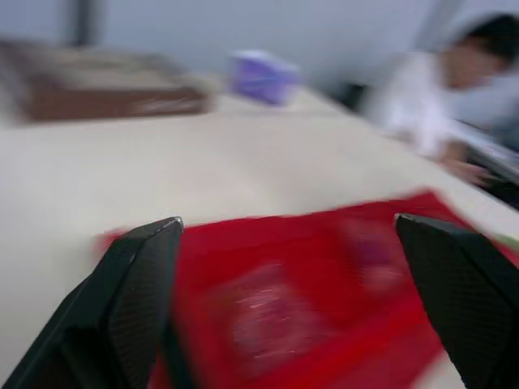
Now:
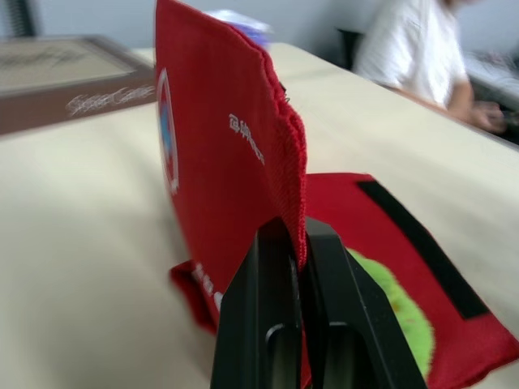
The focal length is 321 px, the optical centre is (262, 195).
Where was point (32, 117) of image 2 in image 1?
[105, 111]
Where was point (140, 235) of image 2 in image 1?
[198, 209]
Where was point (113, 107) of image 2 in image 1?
[166, 114]
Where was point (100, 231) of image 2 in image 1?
[167, 201]
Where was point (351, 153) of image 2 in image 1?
[360, 180]
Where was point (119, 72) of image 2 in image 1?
[176, 86]
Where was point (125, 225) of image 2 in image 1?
[186, 201]
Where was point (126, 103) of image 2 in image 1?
[176, 112]
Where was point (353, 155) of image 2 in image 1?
[362, 181]
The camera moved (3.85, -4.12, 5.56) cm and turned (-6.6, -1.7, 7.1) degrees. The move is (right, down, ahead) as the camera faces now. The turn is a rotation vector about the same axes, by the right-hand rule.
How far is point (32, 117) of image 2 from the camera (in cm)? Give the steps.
In image 1: (105, 111)
Lens distortion: small
Without the rotation = (105, 111) rotated by (6.6, 1.7, -7.1) degrees = (100, 92)
Parallax in x = 100 - 32 = 68 px
Pixels from centre = 100 - 262 = -162 px
Depth = (focal length * move right - pixels from centre * move ahead) / parallax = (321 * 3.85 - (-162) * 5.56) / 68 = (1235.85 - (-900.72)) / 68 = 2136.57 / 68 = 31.4 cm
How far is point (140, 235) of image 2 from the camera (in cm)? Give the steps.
In image 1: (198, 209)
Lens distortion: small
Without the rotation = (198, 209) rotated by (6.6, 1.7, -7.1) degrees = (208, 179)
Parallax in x = 208 - 140 = 68 px
Pixels from centre = 208 - 262 = -54 px
Depth = (focal length * move right - pixels from centre * move ahead) / parallax = (321 * 3.85 - (-54) * 5.56) / 68 = (1235.85 - (-300.24)) / 68 = 1536.09 / 68 = 22.6 cm
